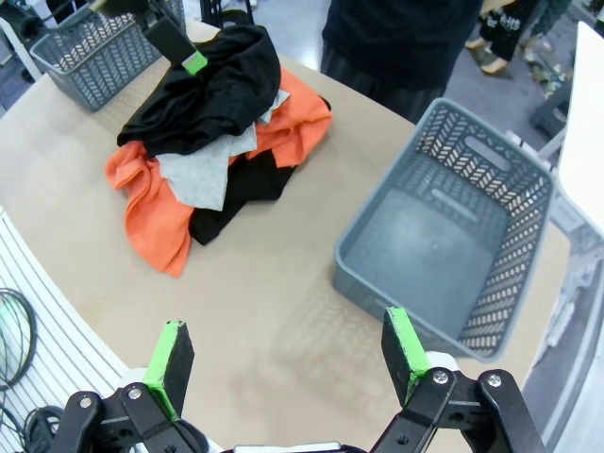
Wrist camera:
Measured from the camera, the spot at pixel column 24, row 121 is 56.4 cm away.
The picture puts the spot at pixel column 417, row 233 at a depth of 49.5 cm.
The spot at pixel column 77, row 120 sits 56.1 cm from the camera.
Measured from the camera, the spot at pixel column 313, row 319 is 44.8 cm away.
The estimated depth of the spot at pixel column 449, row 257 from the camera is 48.5 cm.
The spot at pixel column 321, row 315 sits 45.0 cm from the camera.
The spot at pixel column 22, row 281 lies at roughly 57.5 cm from the camera.
